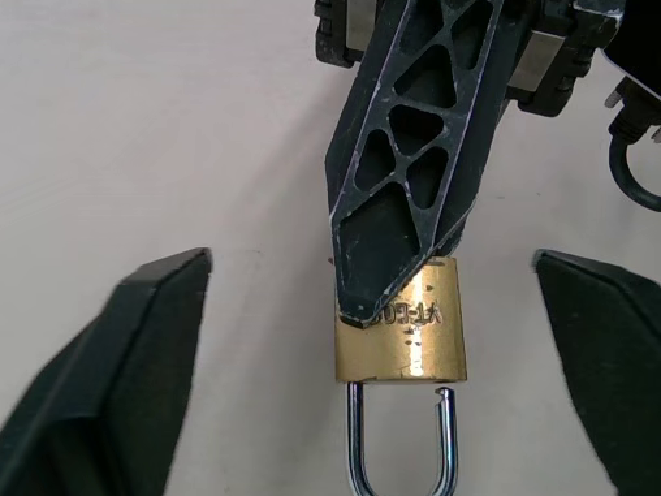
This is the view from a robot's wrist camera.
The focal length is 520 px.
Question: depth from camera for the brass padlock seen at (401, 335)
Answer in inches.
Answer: 3.4 inches.

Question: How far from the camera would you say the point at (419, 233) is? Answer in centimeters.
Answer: 8.4 centimeters.

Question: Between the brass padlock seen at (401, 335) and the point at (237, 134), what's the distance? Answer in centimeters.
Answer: 17.3 centimeters.

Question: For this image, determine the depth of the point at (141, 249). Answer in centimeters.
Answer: 20.3 centimeters.

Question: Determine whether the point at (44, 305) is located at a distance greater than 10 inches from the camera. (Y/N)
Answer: N.

